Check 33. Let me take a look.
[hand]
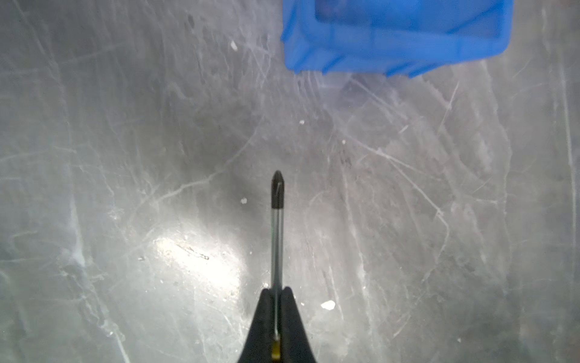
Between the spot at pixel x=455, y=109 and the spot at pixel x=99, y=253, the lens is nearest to the spot at pixel x=99, y=253.
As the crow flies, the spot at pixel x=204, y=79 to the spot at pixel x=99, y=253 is 5.2 inches.
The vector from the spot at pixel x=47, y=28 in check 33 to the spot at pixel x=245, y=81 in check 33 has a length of 4.6 inches.
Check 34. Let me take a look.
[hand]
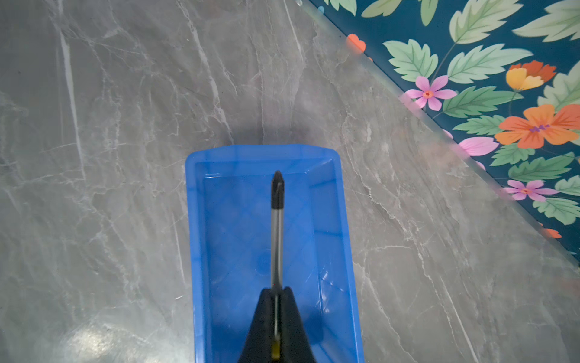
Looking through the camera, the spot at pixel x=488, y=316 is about 12.0 inches away.
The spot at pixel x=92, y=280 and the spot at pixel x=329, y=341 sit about 8.9 inches from each other.
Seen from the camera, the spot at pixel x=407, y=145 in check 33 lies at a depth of 7.2 inches.
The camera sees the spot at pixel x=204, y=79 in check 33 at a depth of 5.5 inches.
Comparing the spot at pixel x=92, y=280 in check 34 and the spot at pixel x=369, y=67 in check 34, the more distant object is the spot at pixel x=369, y=67 in check 34.
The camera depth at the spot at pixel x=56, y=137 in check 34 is 7.2 inches.
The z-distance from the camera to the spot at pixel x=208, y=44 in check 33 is 5.4 inches.
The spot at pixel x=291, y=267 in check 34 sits 8.8 inches from the camera.
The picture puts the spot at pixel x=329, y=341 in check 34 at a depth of 8.1 inches.
